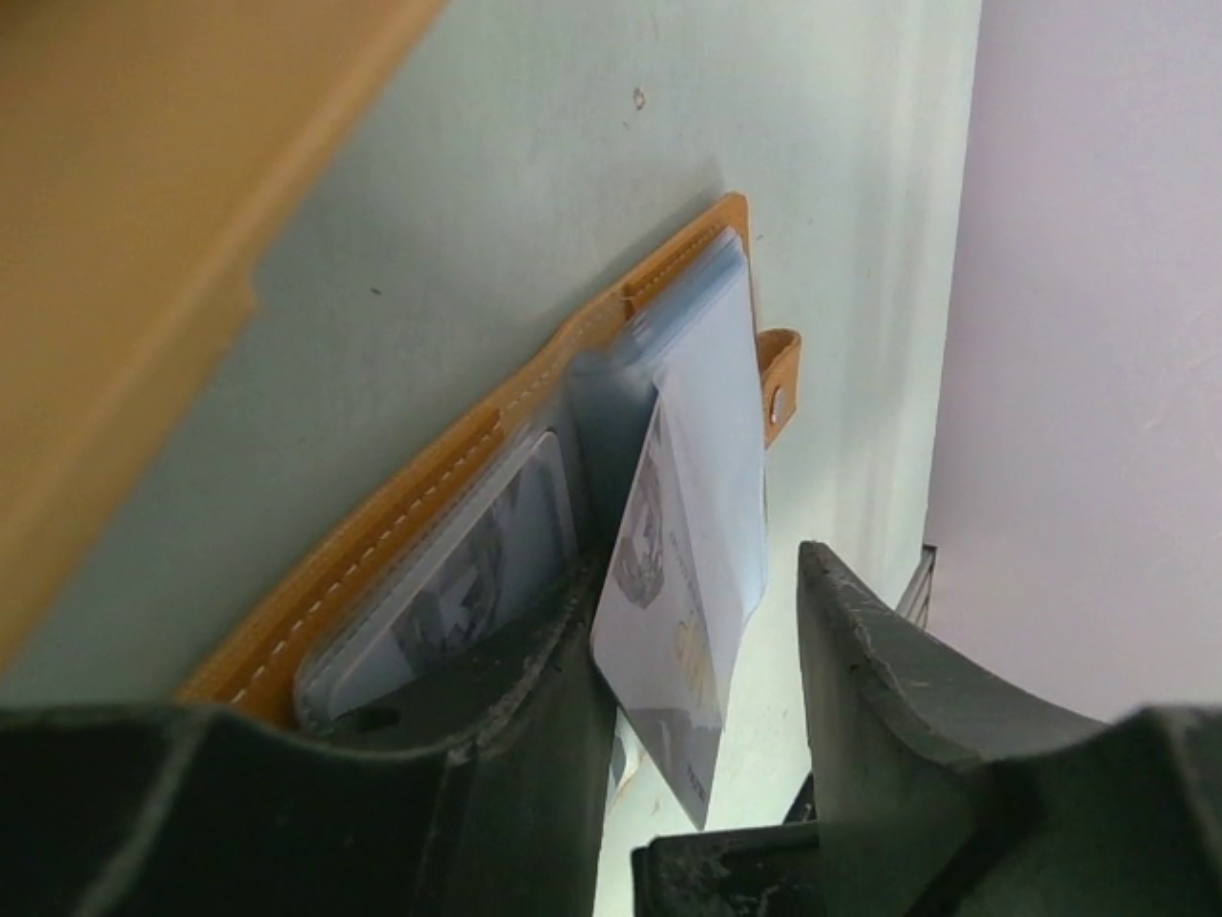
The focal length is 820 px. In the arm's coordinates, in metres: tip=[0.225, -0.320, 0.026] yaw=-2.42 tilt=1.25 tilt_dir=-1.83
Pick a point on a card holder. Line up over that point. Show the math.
Card holder: at (243, 677)
Where the gripper would land: (688, 555)
Error right in the image ≈ -0.078 m
Error up in the image ≈ 0.018 m (measured in the arm's xy plane; from this camera angle, the point appears below the landing spot)
Image right, in the arm's axes = (cos(yaw), sin(yaw)) = (cos(-2.42), sin(-2.42)) = (-0.751, -0.661)
Image up, in the arm's axes = (-sin(yaw), cos(yaw)) = (0.661, -0.751)
Move = error right × image right + error up × image up = -0.078 × (-0.751, -0.661) + 0.018 × (0.661, -0.751) = (0.070, 0.038) m
Target = tip + move = (0.225, -0.320) + (0.070, 0.038) = (0.295, -0.282) m
Distance to move = √(0.070² + 0.038²) = 0.080 m
Already lined up (within 0.02 m)? 0.080 ≥ 0.02, so no
